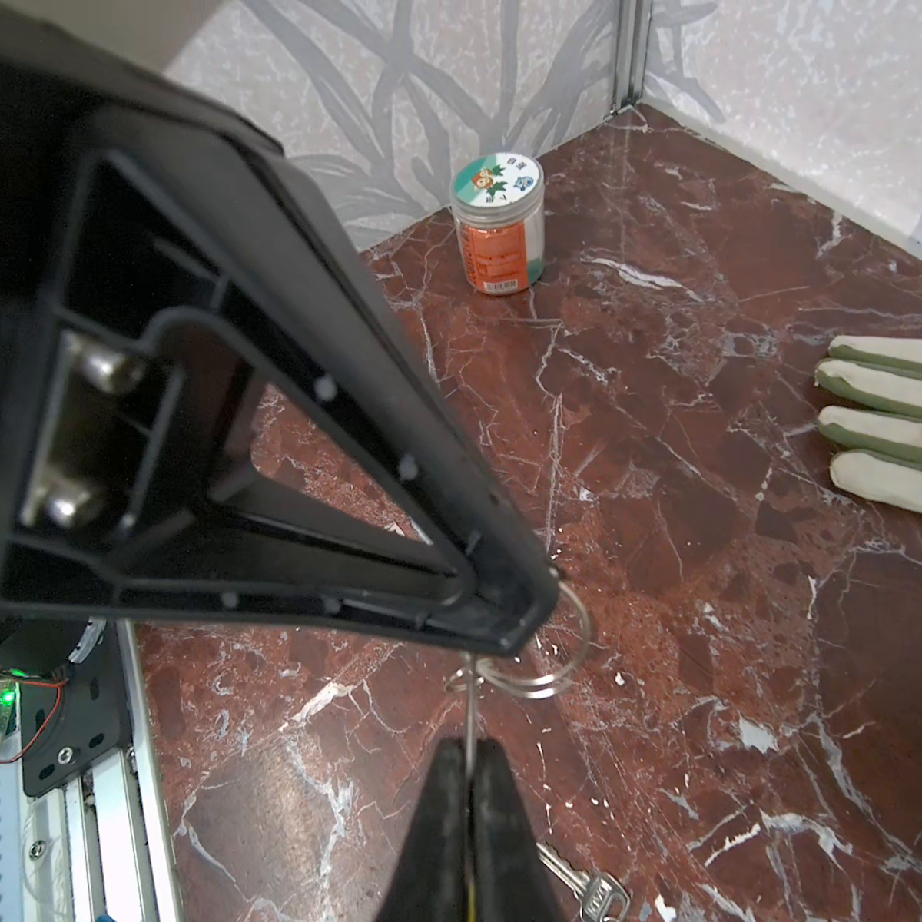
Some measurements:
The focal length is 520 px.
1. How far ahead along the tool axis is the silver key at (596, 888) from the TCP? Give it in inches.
Around 3.6 inches to go.
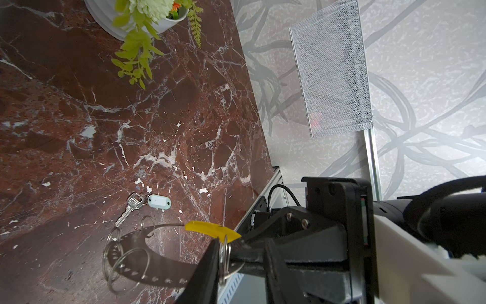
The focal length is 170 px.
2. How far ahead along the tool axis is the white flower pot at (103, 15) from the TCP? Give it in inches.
Around 9.9 inches to go.
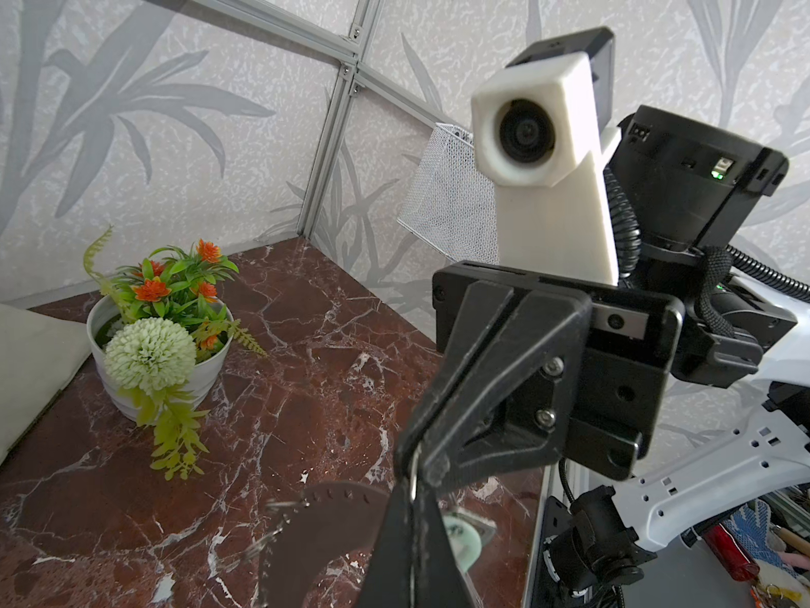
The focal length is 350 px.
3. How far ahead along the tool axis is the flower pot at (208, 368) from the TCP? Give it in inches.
Around 9.9 inches to go.
